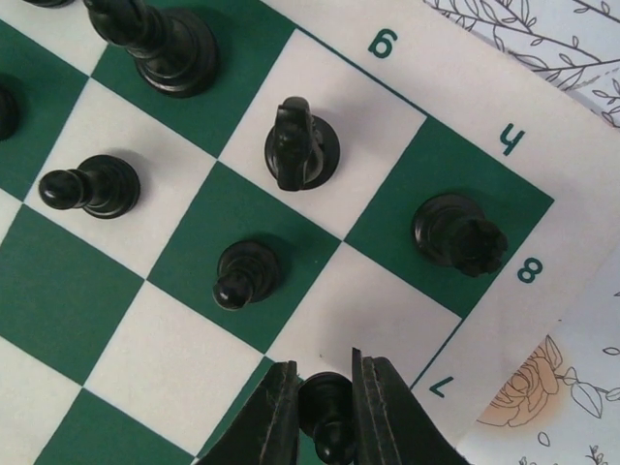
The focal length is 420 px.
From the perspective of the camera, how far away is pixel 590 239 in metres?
0.100

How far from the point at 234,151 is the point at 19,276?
0.222 feet

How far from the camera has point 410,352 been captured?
0.108 metres

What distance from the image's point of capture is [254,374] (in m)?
0.112

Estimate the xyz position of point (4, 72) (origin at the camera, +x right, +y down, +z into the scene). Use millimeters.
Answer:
(-76, -40, 105)

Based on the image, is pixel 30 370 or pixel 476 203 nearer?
pixel 476 203

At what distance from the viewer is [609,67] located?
0.095m

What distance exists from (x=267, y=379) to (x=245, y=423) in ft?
0.046

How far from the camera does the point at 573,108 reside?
0.095m

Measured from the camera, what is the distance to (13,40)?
10.4 centimetres

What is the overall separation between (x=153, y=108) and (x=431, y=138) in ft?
0.224

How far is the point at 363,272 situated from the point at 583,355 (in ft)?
0.204

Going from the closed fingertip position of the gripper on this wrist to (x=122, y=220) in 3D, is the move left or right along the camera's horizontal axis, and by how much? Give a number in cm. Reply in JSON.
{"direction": "left", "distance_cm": 5.3}

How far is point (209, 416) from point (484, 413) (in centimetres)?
7.5

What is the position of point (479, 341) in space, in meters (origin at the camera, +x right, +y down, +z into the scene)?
(0.044, 0.028, 0.106)

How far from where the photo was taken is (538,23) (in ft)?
0.312

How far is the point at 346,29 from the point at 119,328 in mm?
96

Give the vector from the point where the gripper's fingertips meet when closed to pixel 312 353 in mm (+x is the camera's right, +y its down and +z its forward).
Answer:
(-4, -3, 15)

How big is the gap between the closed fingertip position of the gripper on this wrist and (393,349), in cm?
2.2

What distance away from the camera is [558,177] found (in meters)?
0.098

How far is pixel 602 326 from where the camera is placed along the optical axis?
0.104m

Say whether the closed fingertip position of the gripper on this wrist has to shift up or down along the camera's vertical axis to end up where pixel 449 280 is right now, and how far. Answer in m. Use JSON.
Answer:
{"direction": "up", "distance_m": 0.023}

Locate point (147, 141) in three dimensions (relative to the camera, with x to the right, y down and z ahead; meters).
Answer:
(-0.040, -0.023, 0.105)
